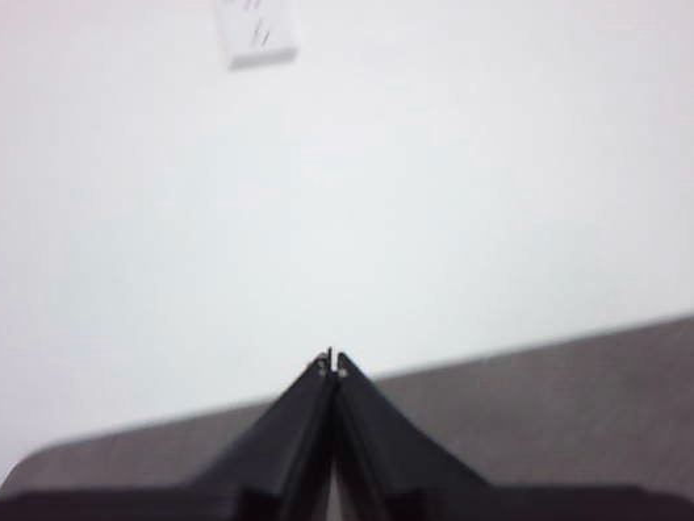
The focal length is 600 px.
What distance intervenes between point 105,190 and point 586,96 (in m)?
0.63

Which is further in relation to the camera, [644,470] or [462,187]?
[462,187]

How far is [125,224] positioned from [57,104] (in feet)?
0.52

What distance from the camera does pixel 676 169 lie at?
852 mm

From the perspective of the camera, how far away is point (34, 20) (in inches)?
26.07

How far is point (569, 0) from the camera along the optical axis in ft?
2.52

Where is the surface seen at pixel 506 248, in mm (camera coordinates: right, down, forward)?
(221, -17, 833)

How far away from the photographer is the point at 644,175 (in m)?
0.85

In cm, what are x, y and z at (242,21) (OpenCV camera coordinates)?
(-12.3, -28.2, 70.1)

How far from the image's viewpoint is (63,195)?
2.327 feet

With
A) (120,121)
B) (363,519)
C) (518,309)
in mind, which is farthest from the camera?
(518,309)

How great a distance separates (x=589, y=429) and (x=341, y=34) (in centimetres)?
54.2

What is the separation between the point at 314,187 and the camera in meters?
0.76

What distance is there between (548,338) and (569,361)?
5.2 cm

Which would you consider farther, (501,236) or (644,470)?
(501,236)

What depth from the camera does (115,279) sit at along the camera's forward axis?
744 mm

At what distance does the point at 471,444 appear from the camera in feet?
2.23

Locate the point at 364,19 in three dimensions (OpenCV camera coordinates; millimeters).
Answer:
(21, -294, 726)

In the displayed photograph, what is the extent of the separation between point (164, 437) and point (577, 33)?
749 mm

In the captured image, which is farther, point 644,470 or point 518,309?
point 518,309

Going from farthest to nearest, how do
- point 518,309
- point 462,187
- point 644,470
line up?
point 518,309
point 462,187
point 644,470

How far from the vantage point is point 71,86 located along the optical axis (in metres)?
0.68

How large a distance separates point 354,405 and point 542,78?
773 mm
